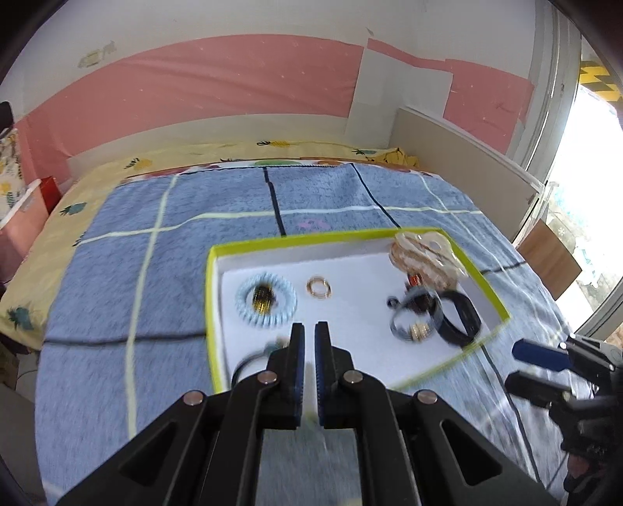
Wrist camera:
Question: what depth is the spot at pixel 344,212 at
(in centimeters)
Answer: approximately 32.5cm

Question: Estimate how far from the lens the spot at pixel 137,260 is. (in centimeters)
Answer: approximately 21.5cm

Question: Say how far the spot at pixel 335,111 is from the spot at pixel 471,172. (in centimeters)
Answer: approximately 78.6cm

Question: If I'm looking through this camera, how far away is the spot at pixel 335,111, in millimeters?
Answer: approximately 1121mm

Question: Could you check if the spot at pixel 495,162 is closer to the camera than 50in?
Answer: yes

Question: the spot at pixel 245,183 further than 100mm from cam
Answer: yes

